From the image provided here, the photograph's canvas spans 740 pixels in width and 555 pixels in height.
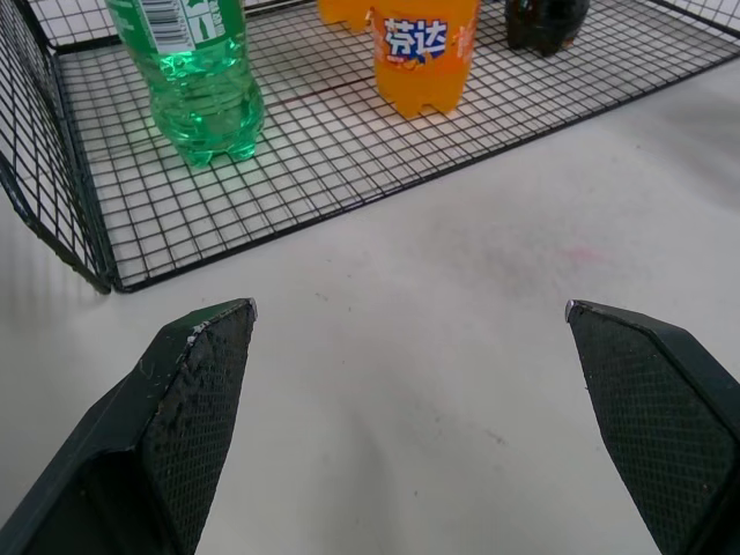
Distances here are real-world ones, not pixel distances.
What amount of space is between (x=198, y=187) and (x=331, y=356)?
0.446 feet

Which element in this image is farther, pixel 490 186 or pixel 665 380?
pixel 490 186

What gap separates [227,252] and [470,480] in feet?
0.487

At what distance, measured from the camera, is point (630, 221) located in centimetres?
24.0

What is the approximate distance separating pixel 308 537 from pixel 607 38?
1.397 ft

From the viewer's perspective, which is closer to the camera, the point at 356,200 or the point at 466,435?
the point at 466,435

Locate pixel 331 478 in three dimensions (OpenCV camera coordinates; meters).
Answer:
(-0.013, 0.068, 0.155)

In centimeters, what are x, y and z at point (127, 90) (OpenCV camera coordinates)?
(-17.2, -13.6, 32.1)

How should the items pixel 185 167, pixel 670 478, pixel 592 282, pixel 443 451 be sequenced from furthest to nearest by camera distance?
pixel 185 167 → pixel 592 282 → pixel 443 451 → pixel 670 478

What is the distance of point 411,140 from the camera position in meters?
0.285

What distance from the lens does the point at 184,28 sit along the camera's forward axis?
0.668ft

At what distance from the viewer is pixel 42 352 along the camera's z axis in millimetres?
187

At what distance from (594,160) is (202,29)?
226 millimetres

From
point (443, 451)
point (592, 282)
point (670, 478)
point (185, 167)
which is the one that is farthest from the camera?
point (185, 167)

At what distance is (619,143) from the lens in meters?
0.283

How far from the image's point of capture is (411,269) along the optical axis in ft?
0.707

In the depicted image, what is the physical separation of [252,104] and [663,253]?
0.230 meters

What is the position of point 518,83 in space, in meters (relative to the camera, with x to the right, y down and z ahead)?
(0.110, -0.144, 0.329)

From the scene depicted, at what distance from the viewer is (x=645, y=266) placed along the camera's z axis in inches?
8.64

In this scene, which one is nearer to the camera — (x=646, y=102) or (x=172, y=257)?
(x=172, y=257)

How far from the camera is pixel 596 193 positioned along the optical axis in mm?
253

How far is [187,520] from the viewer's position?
0.067m

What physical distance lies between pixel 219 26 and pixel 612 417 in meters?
0.224
